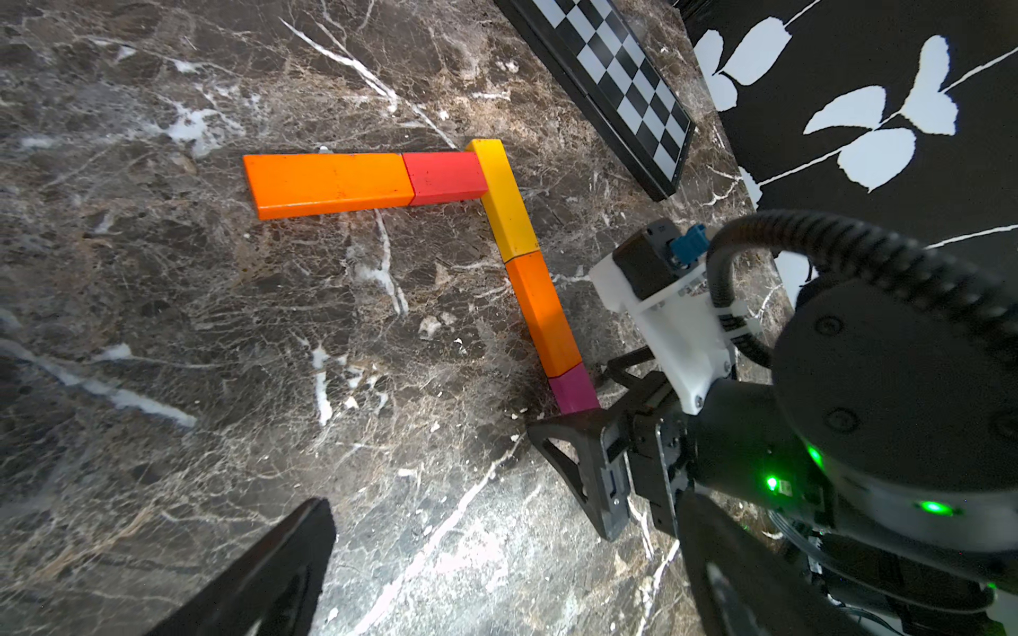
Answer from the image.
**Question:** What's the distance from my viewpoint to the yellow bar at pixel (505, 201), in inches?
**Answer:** 10.9 inches

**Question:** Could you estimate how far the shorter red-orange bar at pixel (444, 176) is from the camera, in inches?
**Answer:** 9.9 inches

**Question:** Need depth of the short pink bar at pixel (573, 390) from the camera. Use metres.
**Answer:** 0.271 metres

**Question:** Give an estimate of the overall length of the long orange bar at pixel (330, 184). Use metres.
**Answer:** 0.088 metres

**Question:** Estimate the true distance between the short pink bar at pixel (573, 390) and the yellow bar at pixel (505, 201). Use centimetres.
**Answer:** 14.6 centimetres

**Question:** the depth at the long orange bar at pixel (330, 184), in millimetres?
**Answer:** 207 millimetres

